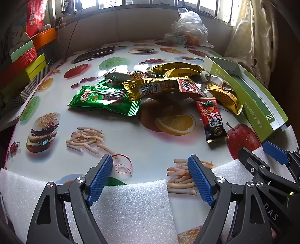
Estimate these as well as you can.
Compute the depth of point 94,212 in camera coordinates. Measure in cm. 8.0cm.
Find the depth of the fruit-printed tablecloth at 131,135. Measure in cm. 13.9cm.
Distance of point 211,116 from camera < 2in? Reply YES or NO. NO.
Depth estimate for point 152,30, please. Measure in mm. 454mm.
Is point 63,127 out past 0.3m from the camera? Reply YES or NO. NO.
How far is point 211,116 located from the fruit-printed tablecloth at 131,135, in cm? 10.6cm.
